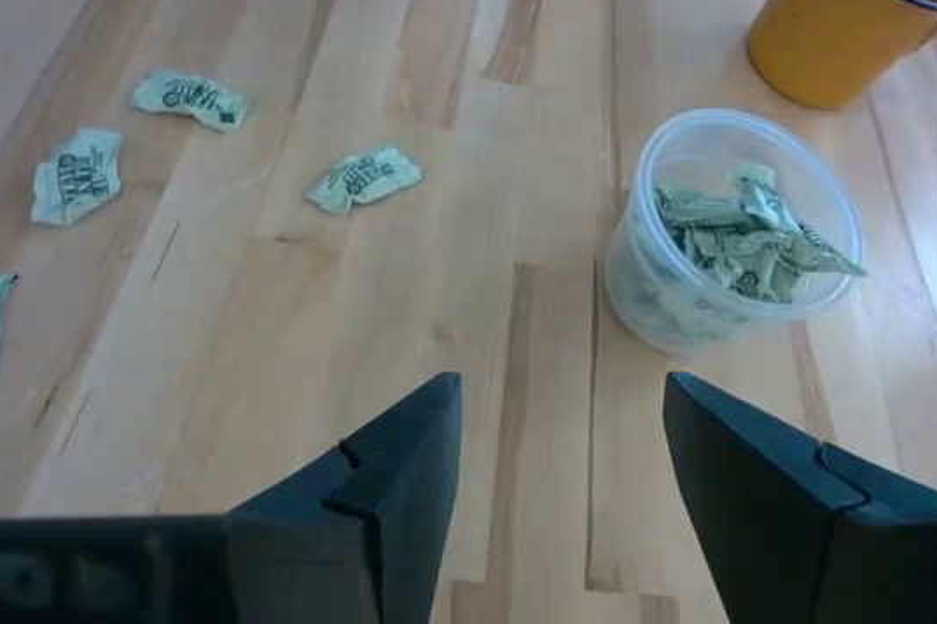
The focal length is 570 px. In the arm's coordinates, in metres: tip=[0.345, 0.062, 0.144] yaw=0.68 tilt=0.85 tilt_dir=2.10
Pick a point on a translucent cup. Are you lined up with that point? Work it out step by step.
Translucent cup: pixel (675, 306)
Going straight down, the gripper lands at: (485, 511)
Gap right in the image ≈ 0.074 m
Gap up in the image ≈ 0.080 m
Image right, in the arm's axes = (cos(yaw), sin(yaw)) = (cos(0.68), sin(0.68)) = (0.778, 0.629)
Image up, in the arm's axes = (-sin(yaw), cos(yaw)) = (-0.629, 0.778)
Move = gap right · image right + gap up · image up = 0.074 · (0.778, 0.629) + 0.080 · (-0.629, 0.778) = (0.007, 0.109) m
New position = tip + move = (0.345, 0.062) + (0.007, 0.109) = (0.352, 0.171) m
Distance to move = √(0.007² + 0.109²) = 0.109 m
Lined up (within 0.02 m)? 0.109 ≥ 0.02, so no
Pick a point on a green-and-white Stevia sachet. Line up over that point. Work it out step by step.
Green-and-white Stevia sachet: pixel (373, 175)
Going straight down, the gripper lands at: (485, 511)
Gap right in the image ≈ -0.067 m
Gap up in the image ≈ 0.164 m
Image right, in the arm's axes = (cos(yaw), sin(yaw)) = (cos(0.68), sin(0.68)) = (0.778, 0.629)
Image up, in the arm's axes = (-sin(yaw), cos(yaw)) = (-0.629, 0.778)
Move = gap right · image right + gap up · image up = -0.067 · (0.778, 0.629) + 0.164 · (-0.629, 0.778) = (-0.155, 0.085) m
New position = tip + move = (0.345, 0.062) + (-0.155, 0.085) = (0.190, 0.147) m
Distance to move = √((-0.155)² + 0.085²) = 0.177 m
Lined up already (within 0.02 m)? 0.177 ≥ 0.02, so no
